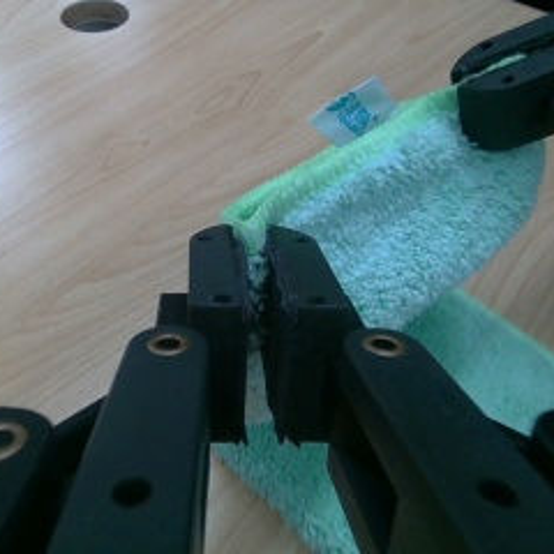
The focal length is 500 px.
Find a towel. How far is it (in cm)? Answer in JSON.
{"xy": [409, 201], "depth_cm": 11.9}
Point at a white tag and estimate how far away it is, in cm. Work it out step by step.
Pixel: (363, 109)
Opposite edges: (323, 133), (386, 93)
Apparent size = √((386 − 323)² + (133 − 93)²) = 75 px
Physical size ≈ 1.9 cm
Depth = focal length × physical size ÷ apparent size = 500 × 1.9 ÷ 75 = 12.7 cm
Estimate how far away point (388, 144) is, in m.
0.118
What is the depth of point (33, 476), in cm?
5.5
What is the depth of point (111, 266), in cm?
22.6
